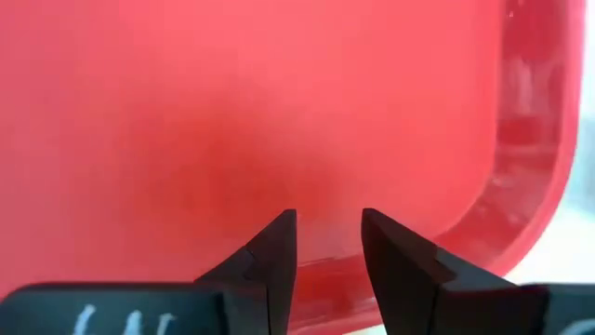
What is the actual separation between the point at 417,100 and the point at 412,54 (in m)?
0.021

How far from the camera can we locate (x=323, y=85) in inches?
5.10

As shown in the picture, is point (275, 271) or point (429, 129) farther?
point (429, 129)

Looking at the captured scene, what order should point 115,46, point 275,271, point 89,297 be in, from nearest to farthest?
point 89,297 → point 275,271 → point 115,46

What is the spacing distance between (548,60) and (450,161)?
67 millimetres

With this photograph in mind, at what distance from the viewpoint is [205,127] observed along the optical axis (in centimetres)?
12.4

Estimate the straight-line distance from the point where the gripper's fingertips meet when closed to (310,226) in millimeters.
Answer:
28

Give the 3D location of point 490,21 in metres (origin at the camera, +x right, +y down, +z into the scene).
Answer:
(0.092, -0.071, 0.144)

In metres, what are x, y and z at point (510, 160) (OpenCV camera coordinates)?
(0.109, -0.004, 0.153)

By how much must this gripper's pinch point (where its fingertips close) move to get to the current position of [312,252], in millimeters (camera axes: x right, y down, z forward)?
(-4, 19, 27)

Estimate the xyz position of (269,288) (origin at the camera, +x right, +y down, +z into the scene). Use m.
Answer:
(-0.006, 0.024, 0.059)

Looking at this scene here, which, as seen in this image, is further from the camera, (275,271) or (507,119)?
(507,119)

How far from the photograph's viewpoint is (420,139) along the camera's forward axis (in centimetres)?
14.4

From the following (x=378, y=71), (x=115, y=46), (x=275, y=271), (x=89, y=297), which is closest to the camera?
(x=89, y=297)

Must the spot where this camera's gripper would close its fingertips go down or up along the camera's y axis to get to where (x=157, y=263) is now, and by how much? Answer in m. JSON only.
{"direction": "down", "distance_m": 0.022}

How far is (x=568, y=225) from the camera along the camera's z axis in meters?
0.165

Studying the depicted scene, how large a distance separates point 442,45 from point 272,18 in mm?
81

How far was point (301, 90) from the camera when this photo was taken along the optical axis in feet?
0.420

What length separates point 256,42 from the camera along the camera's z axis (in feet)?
0.401

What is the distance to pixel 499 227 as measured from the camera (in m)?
0.149

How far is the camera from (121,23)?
112 millimetres

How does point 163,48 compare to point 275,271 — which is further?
point 163,48

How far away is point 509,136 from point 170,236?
0.562 ft

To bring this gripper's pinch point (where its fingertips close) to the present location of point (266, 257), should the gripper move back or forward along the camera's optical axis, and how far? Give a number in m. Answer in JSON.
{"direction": "back", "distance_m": 0.041}

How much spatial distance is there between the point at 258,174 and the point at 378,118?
0.060m

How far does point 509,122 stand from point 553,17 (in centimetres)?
5.0

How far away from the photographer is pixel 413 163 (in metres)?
0.144
